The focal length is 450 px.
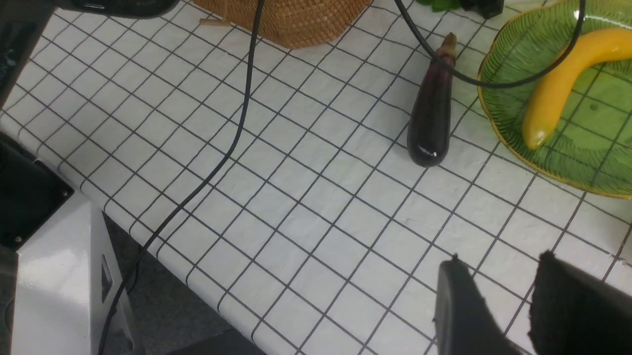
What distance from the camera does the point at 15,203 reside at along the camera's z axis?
50.7cm

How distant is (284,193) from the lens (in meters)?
0.504

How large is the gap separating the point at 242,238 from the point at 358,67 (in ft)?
0.842

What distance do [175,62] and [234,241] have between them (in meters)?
0.291

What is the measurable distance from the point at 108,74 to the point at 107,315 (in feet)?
1.081

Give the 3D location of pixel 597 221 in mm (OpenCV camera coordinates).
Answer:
(262, 35, 433)

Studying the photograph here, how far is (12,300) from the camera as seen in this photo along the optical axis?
1.748 feet

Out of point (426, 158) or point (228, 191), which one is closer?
point (426, 158)

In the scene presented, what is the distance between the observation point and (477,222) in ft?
1.485

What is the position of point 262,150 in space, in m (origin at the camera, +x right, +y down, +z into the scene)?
(-0.076, -0.042, 0.534)

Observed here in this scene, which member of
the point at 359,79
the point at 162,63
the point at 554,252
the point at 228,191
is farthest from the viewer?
the point at 162,63

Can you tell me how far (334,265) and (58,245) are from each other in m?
0.344

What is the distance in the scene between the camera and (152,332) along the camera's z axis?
1262 mm

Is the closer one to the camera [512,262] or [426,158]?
[512,262]

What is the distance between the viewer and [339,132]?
0.528 meters

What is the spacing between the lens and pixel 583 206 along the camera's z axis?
1.451 ft

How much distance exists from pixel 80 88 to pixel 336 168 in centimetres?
39.4

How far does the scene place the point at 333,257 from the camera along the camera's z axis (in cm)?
46.1

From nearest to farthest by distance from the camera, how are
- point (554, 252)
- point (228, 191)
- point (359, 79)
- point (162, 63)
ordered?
point (554, 252) < point (228, 191) < point (359, 79) < point (162, 63)

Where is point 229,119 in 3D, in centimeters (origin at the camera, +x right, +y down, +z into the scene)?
(-12.0, -8.3, 56.2)

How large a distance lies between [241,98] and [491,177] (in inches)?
12.47

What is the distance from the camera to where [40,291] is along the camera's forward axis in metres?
0.539

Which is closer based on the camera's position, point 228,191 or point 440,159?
point 440,159
